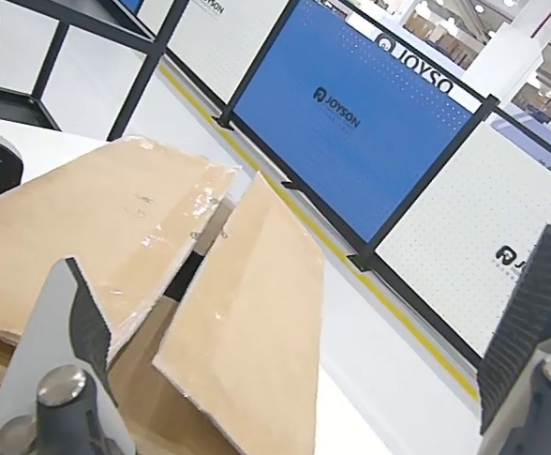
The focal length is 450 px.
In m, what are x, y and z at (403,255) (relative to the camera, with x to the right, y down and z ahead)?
(0.721, 0.195, 2.584)

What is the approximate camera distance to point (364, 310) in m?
2.169

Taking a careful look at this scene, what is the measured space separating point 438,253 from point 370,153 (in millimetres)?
712

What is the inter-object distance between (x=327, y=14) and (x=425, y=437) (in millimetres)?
2418

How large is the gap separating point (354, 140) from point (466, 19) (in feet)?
16.465

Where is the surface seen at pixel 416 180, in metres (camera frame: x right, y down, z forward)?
(0.786, -0.236, 2.525)

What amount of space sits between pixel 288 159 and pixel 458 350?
156.4 cm

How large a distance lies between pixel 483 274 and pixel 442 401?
73.6cm

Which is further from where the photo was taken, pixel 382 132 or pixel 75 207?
pixel 382 132

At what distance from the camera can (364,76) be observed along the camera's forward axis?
2701 mm

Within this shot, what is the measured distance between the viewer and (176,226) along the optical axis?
34.1 cm

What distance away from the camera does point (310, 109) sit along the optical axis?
2.908 metres

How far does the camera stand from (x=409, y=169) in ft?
8.350

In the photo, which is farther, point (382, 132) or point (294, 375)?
point (382, 132)

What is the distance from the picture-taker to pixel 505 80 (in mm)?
5195

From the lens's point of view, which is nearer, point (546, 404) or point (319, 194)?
point (546, 404)

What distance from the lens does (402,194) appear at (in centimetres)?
257.3

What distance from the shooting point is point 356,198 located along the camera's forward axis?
2745mm

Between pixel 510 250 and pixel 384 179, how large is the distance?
0.801m

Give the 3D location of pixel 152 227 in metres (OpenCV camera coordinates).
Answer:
(-0.087, 0.003, 0.327)

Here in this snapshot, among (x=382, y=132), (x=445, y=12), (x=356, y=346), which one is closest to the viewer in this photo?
(x=356, y=346)

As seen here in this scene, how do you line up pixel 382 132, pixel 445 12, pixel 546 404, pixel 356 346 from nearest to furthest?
pixel 546 404, pixel 356 346, pixel 382 132, pixel 445 12

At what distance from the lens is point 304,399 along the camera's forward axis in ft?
0.920
